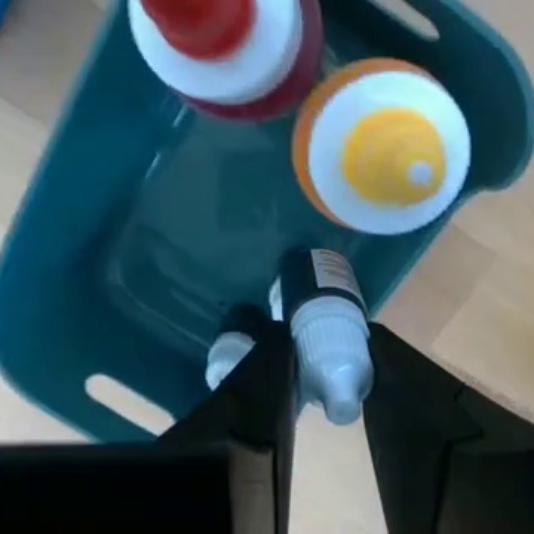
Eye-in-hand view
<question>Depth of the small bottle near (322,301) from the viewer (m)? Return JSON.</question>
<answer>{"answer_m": 0.100}</answer>
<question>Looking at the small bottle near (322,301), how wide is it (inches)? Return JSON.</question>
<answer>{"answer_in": 0.6}</answer>
